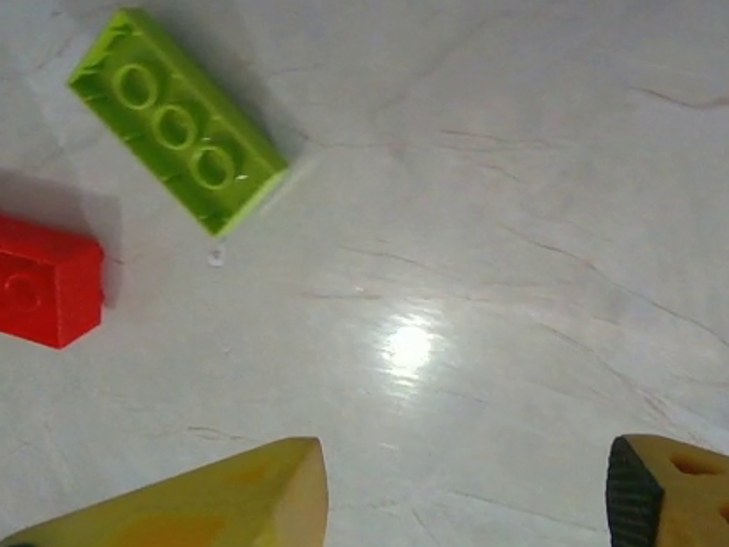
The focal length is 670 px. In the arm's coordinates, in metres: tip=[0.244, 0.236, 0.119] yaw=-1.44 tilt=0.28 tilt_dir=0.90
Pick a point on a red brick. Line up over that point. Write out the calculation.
Red brick: at (5, 275)
Where the gripper would land: (538, 247)
Gap right in the picture ~ -0.168 m
Gap up in the picture ~ -0.011 m
Picture right, in the arm's axes = (cos(yaw), sin(yaw)) = (cos(-1.44), sin(-1.44)) = (0.130, -0.991)
Picture up, in the arm's axes = (-sin(yaw), cos(yaw)) = (0.991, 0.130)
Move = gap right * picture right + gap up * picture up = -0.168 * (0.130, -0.991) + (-0.011) * (0.991, 0.130) = (-0.033, 0.165) m
Goal = tip + move = (0.244, 0.236) + (-0.033, 0.165) = (0.211, 0.401) m
Distance to move = sqrt((-0.033)**2 + 0.165**2) = 0.168 m
Lined up to begin with (within 0.02 m)? 0.168 >= 0.02, so no
